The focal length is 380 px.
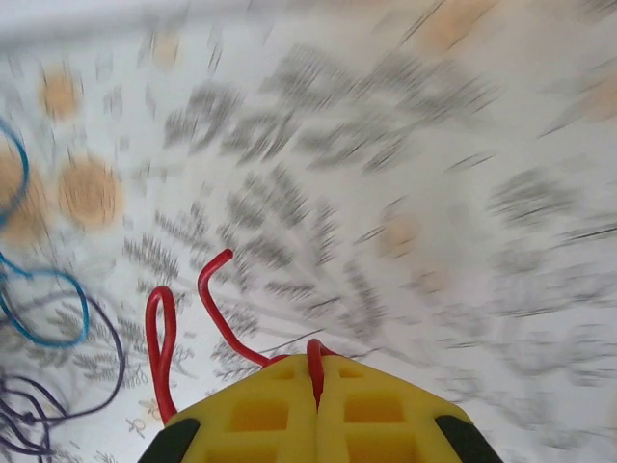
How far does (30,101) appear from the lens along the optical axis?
14.4 centimetres

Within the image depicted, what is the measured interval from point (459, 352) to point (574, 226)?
0.053 m

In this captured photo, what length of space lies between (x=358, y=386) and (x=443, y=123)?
79 millimetres

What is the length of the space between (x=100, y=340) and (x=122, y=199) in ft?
0.217

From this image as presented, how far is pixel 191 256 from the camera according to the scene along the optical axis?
5.62 inches

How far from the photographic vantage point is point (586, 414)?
0.121m

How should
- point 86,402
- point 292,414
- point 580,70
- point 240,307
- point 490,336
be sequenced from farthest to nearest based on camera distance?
point 86,402 → point 240,307 → point 490,336 → point 580,70 → point 292,414

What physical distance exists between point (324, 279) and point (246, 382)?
0.060 m

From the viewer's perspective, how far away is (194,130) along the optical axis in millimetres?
131

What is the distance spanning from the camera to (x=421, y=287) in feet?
0.408

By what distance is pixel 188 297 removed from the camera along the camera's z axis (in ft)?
0.484

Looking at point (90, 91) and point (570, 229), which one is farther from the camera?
point (90, 91)

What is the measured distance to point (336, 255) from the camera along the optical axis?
0.423ft

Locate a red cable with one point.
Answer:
(213, 308)

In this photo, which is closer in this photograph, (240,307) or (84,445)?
(240,307)

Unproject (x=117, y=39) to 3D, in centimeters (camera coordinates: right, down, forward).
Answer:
(-6.8, -6.7, 13.0)

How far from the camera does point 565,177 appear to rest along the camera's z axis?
107mm

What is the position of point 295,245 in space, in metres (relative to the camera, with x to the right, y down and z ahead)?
(-0.006, 0.005, 0.132)
